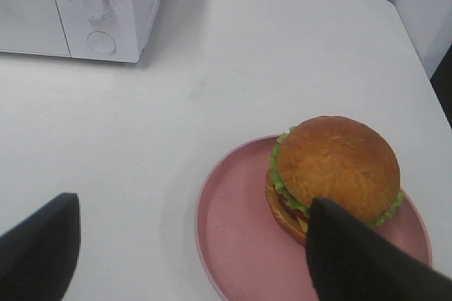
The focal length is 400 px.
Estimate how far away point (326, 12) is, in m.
0.650
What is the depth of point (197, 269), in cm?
36.0
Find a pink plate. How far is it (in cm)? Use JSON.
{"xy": [241, 262], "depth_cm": 35.9}
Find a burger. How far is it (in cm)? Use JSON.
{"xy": [333, 170], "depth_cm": 31.7}
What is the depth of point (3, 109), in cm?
49.3
